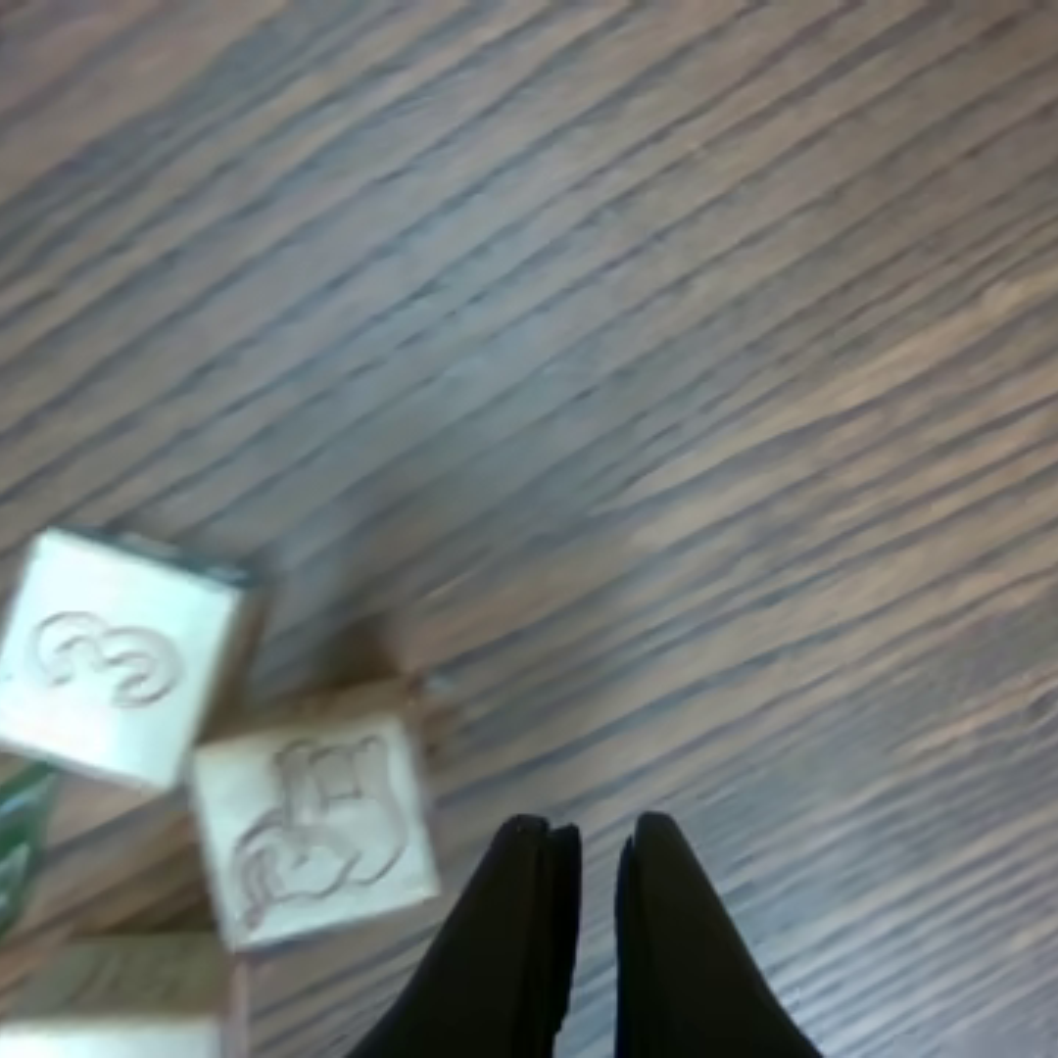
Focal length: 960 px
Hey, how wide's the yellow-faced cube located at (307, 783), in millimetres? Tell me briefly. The yellow-faced cube located at (307, 783) is roughly 31 millimetres across.
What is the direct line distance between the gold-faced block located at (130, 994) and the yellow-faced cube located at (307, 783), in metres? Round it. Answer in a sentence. Between the gold-faced block located at (130, 994) and the yellow-faced cube located at (307, 783), the distance is 0.04 metres.
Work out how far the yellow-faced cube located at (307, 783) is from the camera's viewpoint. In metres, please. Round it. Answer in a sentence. From where the picture was taken, the yellow-faced cube located at (307, 783) is about 0.14 metres away.
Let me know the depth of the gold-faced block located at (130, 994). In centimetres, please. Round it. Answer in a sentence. The gold-faced block located at (130, 994) lies at roughly 14 centimetres from the camera.
